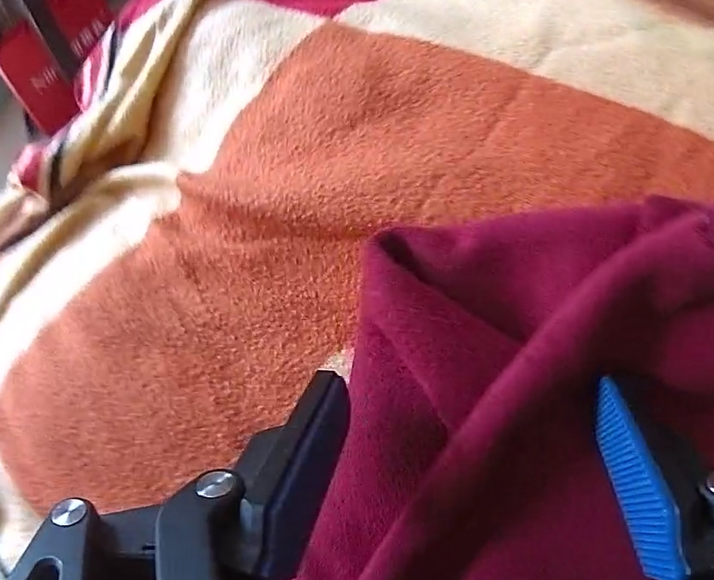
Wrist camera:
Check which of the spot at (584,248) and the spot at (650,506) is farther from the camera. Answer: The spot at (584,248) is more distant.
Distance of the spot at (498,512) from the lens? Answer: About 108 mm.
Is the spot at (304,247) out past 300 mm from the camera? True or false? Answer: False.
What depth does the camera see the spot at (258,261) at? Answer: It's 178 mm away.
Please verify whether the lens is less than 70 mm from the spot at (645,84). True or false? Answer: False.
